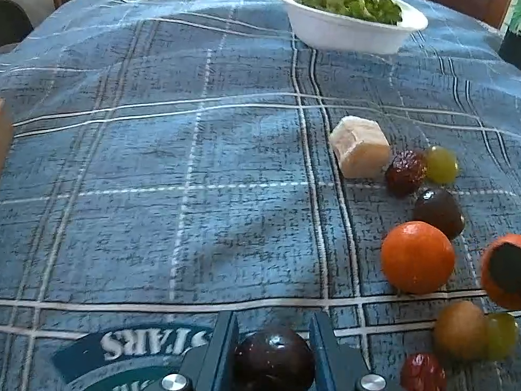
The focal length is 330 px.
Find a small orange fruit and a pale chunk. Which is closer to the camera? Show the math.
Small orange fruit: pixel (416, 257), depth ≈ 12.5 cm
Pale chunk: pixel (361, 146), depth ≈ 16.4 cm
Compare the depths: 12.5 < 16.4
Closer to the camera: small orange fruit
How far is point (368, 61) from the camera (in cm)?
24.4
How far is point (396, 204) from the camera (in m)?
0.173
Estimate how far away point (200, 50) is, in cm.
23.8
